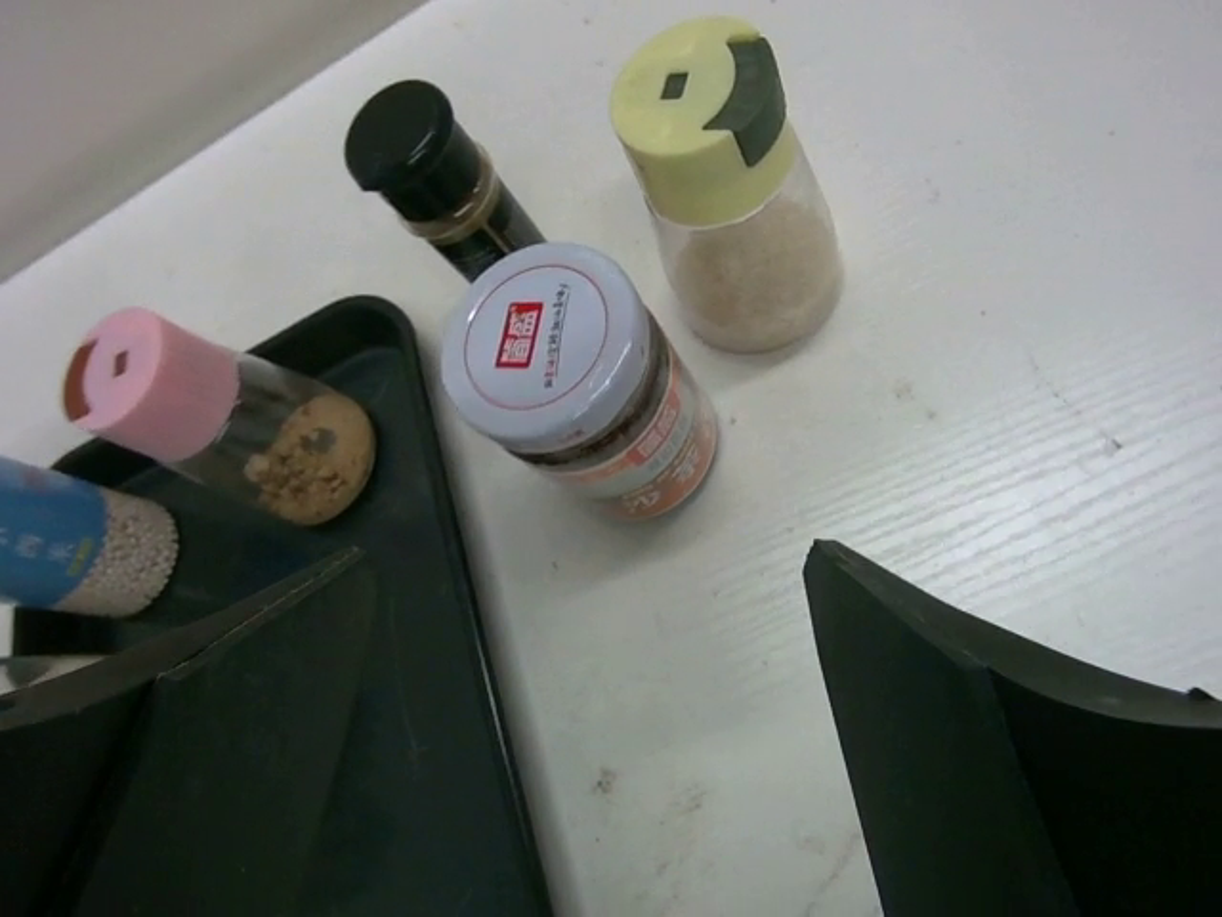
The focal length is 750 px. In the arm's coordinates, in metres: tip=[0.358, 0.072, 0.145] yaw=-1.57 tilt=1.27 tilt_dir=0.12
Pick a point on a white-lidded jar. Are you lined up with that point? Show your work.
White-lidded jar: at (562, 367)
Spot straight below the gripper: (738, 645)
Error right in the image ≈ -0.021 m
Error up in the image ≈ 0.062 m
Image right, in the arm's axes = (cos(yaw), sin(yaw)) = (cos(-1.57), sin(-1.57)) = (0.001, -1.000)
Image up, in the arm's axes = (-sin(yaw), cos(yaw)) = (1.000, 0.001)
Move = error right * image right + error up * image up = -0.021 * (0.001, -1.000) + 0.062 * (1.000, 0.001) = (0.062, 0.021) m
Goal = tip + move = (0.358, 0.072) + (0.062, 0.021) = (0.420, 0.093) m
Length of the move = sqrt(0.062^2 + 0.021^2) = 0.065 m
Lined up (within 0.02 m)? 0.065 >= 0.02, so no
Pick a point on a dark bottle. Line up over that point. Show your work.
Dark bottle: at (409, 153)
Spot straight below the gripper: (738, 645)
Error right in the image ≈ -0.070 m
Error up in the image ≈ 0.145 m
Image right, in the arm's axes = (cos(yaw), sin(yaw)) = (cos(-1.57), sin(-1.57)) = (0.001, -1.000)
Image up, in the arm's axes = (-sin(yaw), cos(yaw)) = (1.000, 0.001)
Move = error right * image right + error up * image up = -0.070 * (0.001, -1.000) + 0.145 * (1.000, 0.001) = (0.145, 0.070) m
Goal = tip + move = (0.358, 0.072) + (0.145, 0.070) = (0.503, 0.142) m
Length of the move = sqrt(0.145^2 + 0.070^2) = 0.161 m
Lined up before moving (within 0.02 m)? 0.161 >= 0.02, so no
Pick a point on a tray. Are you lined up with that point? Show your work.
Tray: at (426, 822)
Spot straight below the gripper: (738, 645)
Error right in the image ≈ -0.121 m
Error up in the image ≈ -0.058 m
Image right, in the arm's axes = (cos(yaw), sin(yaw)) = (cos(-1.57), sin(-1.57)) = (0.001, -1.000)
Image up, in the arm's axes = (-sin(yaw), cos(yaw)) = (1.000, 0.001)
Move = error right * image right + error up * image up = -0.121 * (0.001, -1.000) + (-0.058) * (1.000, 0.001) = (-0.058, 0.121) m
Goal = tip + move = (0.358, 0.072) + (-0.058, 0.121) = (0.300, 0.193) m
Length of the move = sqrt((-0.058)^2 + 0.121^2) = 0.134 m
Lined up (within 0.02 m)? 0.134 >= 0.02, so no
